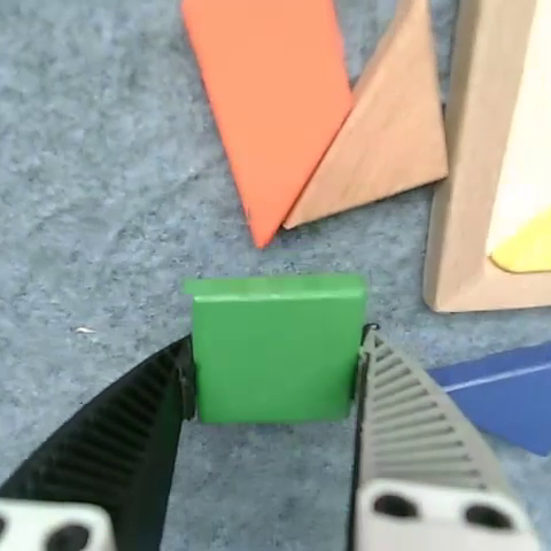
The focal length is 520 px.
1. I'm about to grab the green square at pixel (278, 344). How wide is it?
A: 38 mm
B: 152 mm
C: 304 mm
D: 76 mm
A: 38 mm
